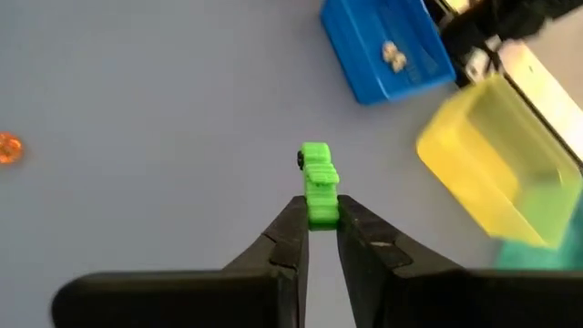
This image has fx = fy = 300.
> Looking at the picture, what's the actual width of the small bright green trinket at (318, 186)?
Best guess: 1.2 cm.
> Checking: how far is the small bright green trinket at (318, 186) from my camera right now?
I'd estimate 10.0 cm.
